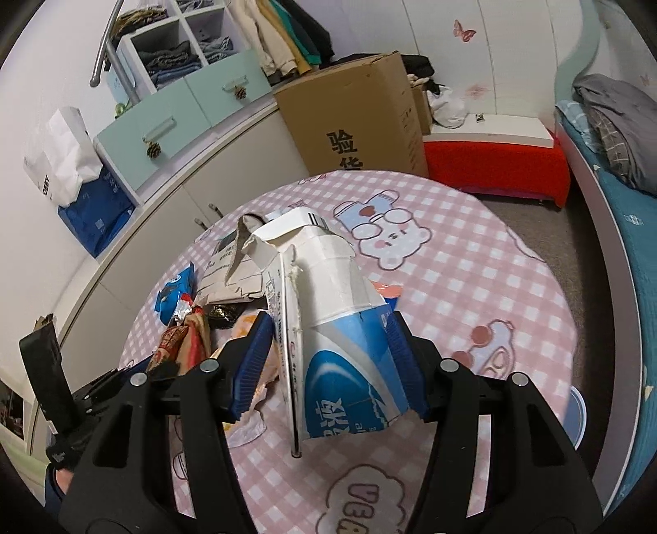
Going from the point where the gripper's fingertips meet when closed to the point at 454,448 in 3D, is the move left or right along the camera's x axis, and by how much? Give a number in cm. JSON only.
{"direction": "right", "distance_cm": 2.8}

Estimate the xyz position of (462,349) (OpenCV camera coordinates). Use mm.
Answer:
(96, 70, 158)

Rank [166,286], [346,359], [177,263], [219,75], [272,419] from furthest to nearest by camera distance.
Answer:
[219,75], [177,263], [166,286], [272,419], [346,359]

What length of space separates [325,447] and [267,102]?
3.859ft

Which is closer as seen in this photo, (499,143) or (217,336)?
(217,336)

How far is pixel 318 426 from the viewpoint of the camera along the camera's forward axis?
97mm

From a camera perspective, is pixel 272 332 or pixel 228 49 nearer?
pixel 272 332

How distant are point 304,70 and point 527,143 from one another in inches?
41.89

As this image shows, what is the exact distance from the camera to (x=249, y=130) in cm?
80.9

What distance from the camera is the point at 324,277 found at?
0.120 metres

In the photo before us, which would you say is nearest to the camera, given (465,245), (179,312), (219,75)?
(465,245)

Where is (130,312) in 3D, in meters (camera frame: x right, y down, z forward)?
(-0.565, 0.168, 0.535)

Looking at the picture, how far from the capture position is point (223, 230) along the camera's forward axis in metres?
0.411

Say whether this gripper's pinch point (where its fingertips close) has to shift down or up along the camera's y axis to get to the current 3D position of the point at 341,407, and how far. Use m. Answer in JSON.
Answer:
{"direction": "down", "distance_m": 0.032}

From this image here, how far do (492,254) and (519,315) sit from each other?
6.6 centimetres

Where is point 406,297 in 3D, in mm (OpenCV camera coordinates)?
(64, 38, 207)

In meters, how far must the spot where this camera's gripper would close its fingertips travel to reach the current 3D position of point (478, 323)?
0.119

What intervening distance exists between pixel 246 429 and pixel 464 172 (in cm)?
127.5

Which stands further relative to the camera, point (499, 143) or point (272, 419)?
point (499, 143)

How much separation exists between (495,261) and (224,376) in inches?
8.74

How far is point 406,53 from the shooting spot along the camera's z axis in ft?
3.283

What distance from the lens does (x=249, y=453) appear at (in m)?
0.150

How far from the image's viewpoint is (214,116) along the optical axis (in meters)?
0.762

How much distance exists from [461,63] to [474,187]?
68.7cm

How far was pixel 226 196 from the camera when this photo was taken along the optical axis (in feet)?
2.564

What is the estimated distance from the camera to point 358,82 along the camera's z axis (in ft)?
2.176

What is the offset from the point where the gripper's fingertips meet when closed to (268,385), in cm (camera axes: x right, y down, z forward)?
(-5.5, 7.8, 6.3)
